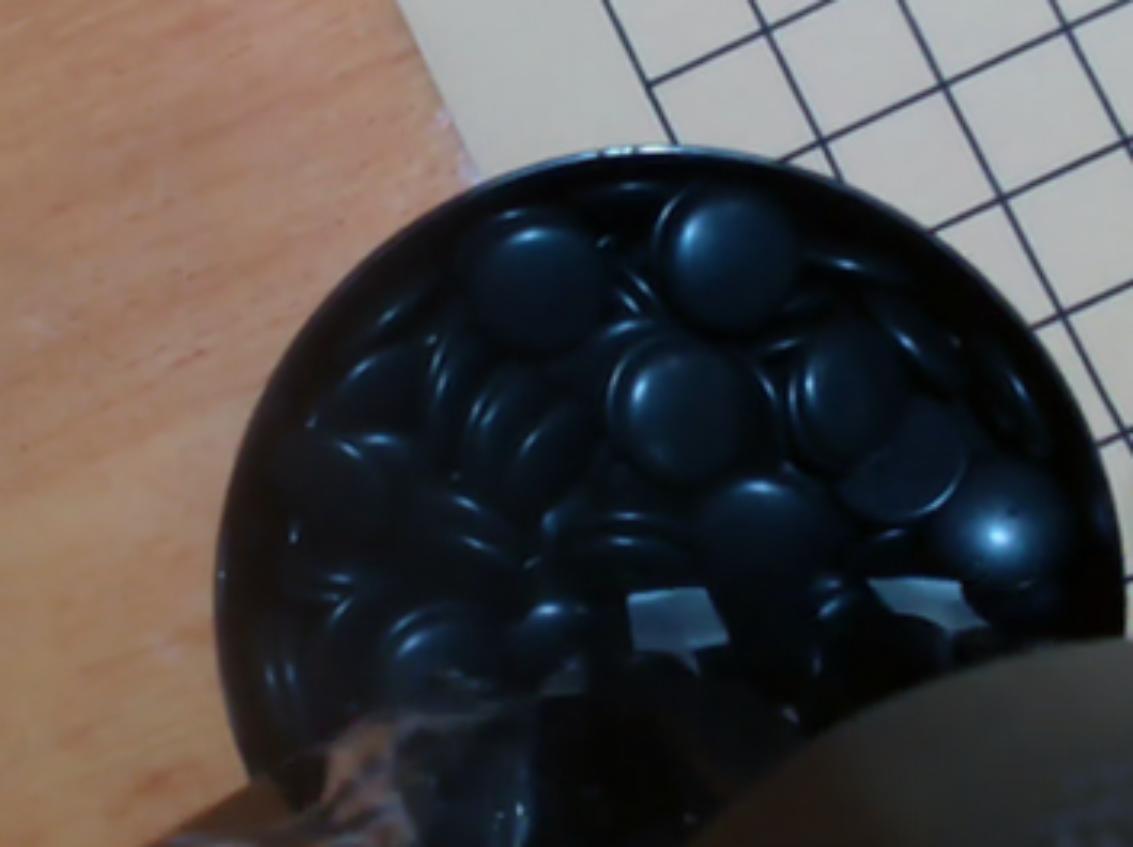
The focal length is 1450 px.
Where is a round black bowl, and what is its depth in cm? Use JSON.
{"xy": [662, 415], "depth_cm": 21.4}
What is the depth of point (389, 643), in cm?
21.5
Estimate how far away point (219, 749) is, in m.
0.254
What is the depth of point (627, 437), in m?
0.215
